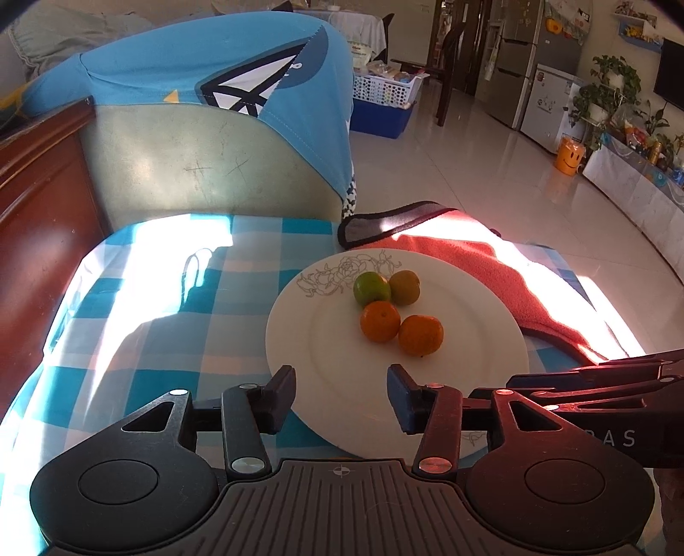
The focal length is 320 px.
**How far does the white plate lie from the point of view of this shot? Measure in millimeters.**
256

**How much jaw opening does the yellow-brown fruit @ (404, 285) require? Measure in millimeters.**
25

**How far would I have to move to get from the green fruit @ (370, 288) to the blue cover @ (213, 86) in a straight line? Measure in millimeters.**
246

